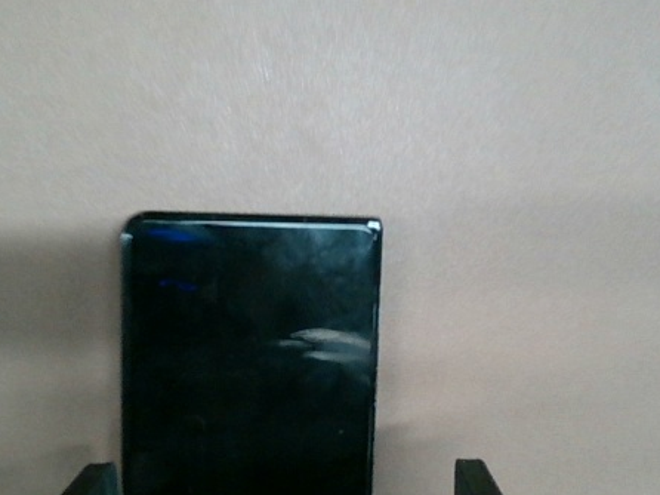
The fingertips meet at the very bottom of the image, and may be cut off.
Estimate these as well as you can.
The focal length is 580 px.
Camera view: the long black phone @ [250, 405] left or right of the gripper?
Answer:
left
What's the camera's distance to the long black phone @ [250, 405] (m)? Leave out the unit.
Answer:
0.159
